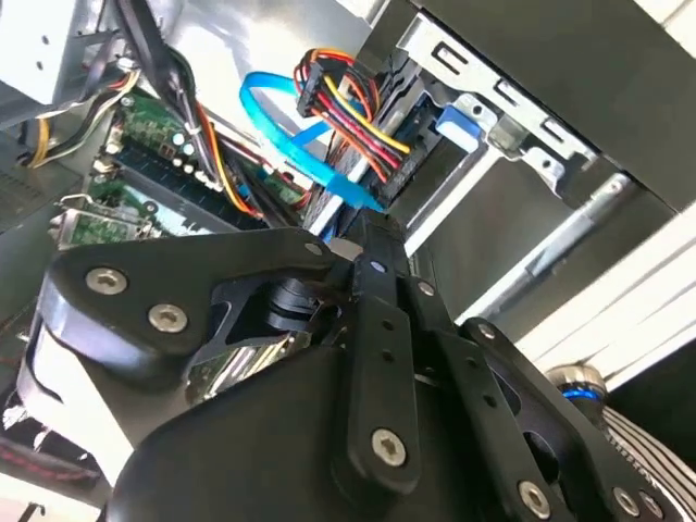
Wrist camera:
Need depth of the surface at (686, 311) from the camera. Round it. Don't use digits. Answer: Thirty-nine centimetres.
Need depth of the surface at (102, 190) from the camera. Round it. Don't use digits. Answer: Thirty-five centimetres.
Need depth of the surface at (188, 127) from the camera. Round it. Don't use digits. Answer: Twenty-six centimetres.
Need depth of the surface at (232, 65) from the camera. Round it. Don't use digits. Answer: Thirty-one centimetres.
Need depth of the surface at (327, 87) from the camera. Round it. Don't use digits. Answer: Seventeen centimetres.
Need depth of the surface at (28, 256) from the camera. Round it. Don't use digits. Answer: Thirty-three centimetres.
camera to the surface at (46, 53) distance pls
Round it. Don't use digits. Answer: Fifteen centimetres.
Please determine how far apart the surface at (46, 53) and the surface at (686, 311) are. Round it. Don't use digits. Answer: Fifty centimetres.
